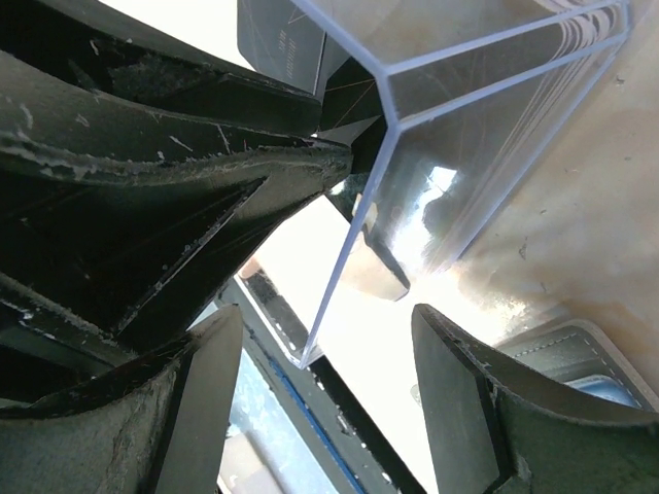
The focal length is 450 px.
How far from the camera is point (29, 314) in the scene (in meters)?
0.07

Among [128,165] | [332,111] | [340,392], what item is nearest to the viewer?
[128,165]

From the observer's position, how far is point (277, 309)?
0.32 m

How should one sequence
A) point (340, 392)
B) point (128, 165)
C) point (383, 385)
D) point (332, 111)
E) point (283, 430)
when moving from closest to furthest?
point (128, 165) < point (332, 111) < point (383, 385) < point (340, 392) < point (283, 430)

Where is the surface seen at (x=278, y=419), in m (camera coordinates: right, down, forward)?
(-0.051, 0.174, 0.447)

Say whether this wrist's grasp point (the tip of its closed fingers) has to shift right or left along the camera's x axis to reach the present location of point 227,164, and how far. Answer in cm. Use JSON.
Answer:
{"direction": "left", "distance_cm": 1.8}

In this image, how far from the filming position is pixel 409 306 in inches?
7.08

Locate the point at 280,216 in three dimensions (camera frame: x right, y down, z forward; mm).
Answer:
(-13, -8, 122)

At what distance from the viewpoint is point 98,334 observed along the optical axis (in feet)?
0.28

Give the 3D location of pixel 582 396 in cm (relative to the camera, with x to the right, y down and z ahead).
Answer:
(4.4, 2.6, 7.6)

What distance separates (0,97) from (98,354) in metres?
0.06

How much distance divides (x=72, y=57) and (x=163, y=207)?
0.105 ft

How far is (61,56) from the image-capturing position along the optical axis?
8.2 cm

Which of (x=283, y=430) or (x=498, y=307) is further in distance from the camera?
(x=283, y=430)

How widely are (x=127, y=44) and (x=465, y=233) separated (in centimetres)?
10.1

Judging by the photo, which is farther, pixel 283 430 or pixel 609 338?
pixel 283 430

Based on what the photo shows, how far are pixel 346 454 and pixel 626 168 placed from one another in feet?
0.98

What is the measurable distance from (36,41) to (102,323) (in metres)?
0.05

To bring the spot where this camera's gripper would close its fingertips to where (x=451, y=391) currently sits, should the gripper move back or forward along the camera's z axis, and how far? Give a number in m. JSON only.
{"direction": "back", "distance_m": 0.049}

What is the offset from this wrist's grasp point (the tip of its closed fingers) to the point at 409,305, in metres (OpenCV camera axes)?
(0.033, 0.002, 0.030)

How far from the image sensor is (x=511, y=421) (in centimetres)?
6.8

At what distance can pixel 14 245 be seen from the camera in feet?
0.21

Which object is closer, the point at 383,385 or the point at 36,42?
the point at 36,42

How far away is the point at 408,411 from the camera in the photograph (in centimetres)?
22.2

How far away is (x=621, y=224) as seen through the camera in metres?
0.10

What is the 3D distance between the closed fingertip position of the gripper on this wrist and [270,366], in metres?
0.26

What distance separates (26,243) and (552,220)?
111mm
